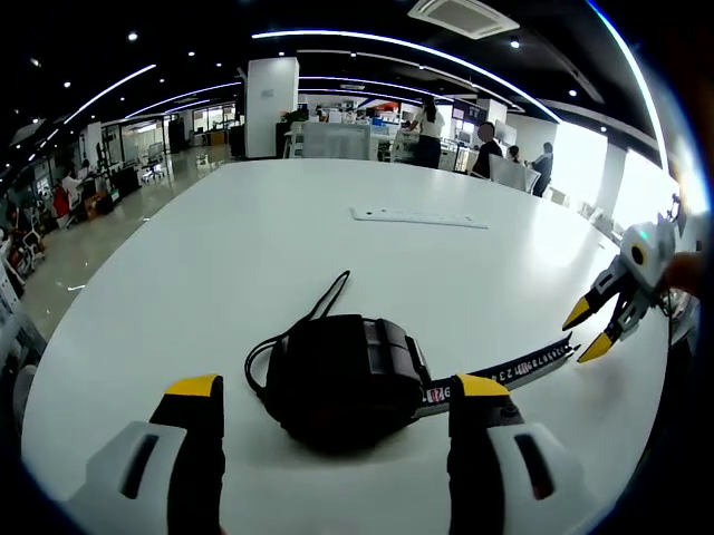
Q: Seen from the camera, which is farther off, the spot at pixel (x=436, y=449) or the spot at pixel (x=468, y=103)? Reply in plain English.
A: Between the spot at pixel (x=436, y=449) and the spot at pixel (x=468, y=103), the more distant from the lens is the spot at pixel (x=468, y=103).
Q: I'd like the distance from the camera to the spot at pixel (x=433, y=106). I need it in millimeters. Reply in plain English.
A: The camera sees the spot at pixel (x=433, y=106) at a depth of 2284 mm.
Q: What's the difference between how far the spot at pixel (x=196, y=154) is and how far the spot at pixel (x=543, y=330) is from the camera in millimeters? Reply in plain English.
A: The spot at pixel (x=196, y=154) sits deeper in the scene than the spot at pixel (x=543, y=330), by 3920 mm.
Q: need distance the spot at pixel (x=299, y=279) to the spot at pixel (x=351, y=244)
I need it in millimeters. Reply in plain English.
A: The distance separating the spot at pixel (x=299, y=279) and the spot at pixel (x=351, y=244) is roughly 102 mm.
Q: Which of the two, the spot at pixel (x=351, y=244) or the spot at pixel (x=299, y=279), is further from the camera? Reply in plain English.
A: When the spot at pixel (x=351, y=244) and the spot at pixel (x=299, y=279) are compared by camera distance, the farther is the spot at pixel (x=351, y=244).
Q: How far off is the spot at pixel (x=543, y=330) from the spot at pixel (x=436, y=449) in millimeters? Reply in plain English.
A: Between the spot at pixel (x=436, y=449) and the spot at pixel (x=543, y=330), the distance is 208 mm.
